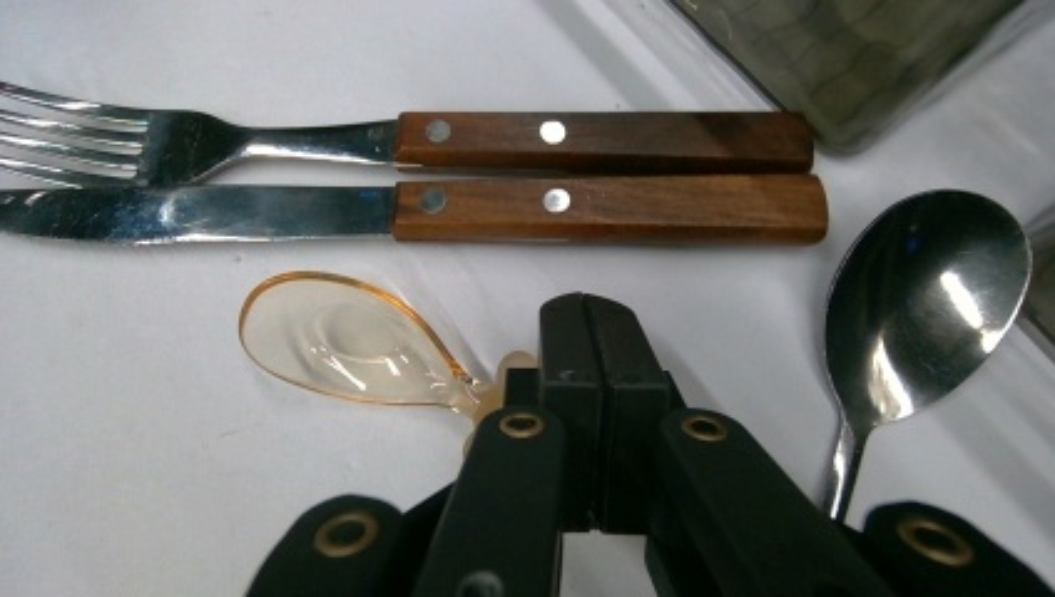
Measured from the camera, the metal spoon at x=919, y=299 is 10.8 centimeters away.
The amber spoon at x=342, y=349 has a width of 2.5 centimeters.
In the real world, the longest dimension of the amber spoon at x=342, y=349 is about 5.3 centimeters.
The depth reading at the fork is 13.1 centimeters.
